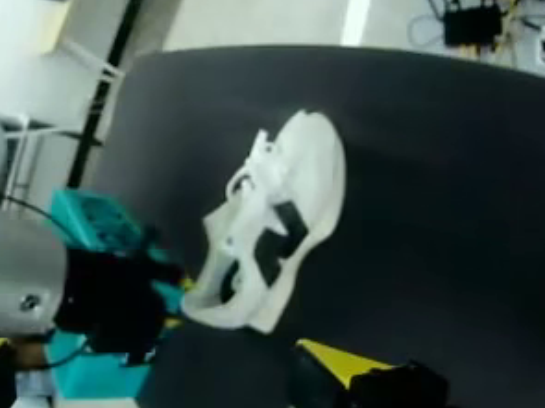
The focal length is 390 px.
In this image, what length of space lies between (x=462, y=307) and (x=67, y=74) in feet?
10.597

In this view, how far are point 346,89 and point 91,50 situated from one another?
3.084 m

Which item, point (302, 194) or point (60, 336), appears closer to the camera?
point (302, 194)

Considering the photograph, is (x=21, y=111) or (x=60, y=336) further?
(x=21, y=111)

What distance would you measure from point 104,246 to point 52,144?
2.773 metres

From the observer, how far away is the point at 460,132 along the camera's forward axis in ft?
1.245

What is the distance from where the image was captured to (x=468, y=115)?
375 mm

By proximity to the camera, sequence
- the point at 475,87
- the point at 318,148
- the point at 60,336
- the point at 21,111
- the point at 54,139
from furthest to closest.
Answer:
1. the point at 54,139
2. the point at 21,111
3. the point at 60,336
4. the point at 318,148
5. the point at 475,87

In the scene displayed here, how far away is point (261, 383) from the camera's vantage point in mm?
489

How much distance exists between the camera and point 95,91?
2968mm

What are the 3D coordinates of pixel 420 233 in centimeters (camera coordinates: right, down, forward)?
(15.9, 3.0, 39.5)

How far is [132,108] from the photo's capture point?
37.00 inches

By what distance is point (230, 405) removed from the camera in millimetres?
513

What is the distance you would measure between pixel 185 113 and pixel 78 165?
2.762 metres

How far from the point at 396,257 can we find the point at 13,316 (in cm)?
36.6

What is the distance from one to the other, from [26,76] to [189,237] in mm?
2753

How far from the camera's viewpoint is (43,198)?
9.674 feet

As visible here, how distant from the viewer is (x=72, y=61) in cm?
274.2

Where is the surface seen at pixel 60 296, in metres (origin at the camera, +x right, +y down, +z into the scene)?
(-0.157, 0.072, 0.257)

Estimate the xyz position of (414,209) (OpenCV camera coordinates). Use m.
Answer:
(0.156, 0.006, 0.404)

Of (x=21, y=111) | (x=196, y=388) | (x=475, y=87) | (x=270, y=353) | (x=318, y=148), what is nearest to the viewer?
(x=475, y=87)

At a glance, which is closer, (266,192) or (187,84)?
(266,192)

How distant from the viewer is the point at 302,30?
1718mm
